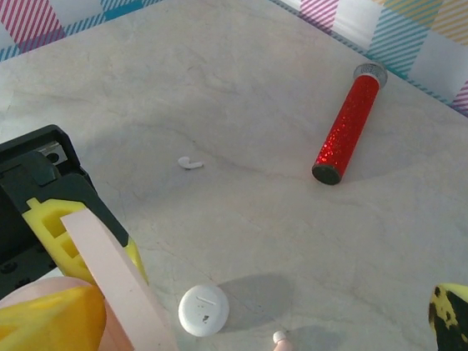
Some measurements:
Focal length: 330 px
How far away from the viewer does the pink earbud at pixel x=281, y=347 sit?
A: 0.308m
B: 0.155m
A
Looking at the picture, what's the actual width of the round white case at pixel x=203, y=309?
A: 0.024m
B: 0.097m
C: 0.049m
C
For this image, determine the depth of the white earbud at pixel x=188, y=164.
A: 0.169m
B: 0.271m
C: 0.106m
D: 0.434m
D
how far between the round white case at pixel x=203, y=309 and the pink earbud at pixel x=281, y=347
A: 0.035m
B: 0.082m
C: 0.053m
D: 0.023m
B
